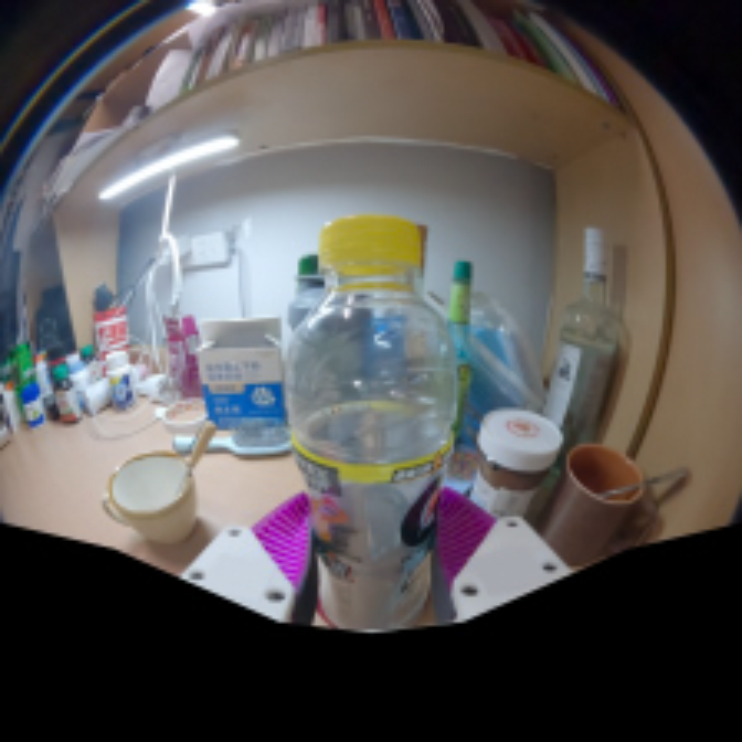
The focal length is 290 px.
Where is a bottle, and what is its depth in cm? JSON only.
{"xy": [369, 415], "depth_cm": 7.8}
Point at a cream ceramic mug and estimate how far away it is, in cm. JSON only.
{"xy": [150, 498], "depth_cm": 20.4}
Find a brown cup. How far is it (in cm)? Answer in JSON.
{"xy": [597, 505], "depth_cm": 16.3}
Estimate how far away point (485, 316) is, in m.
0.332
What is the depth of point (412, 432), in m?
0.081
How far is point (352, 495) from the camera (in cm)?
8.3
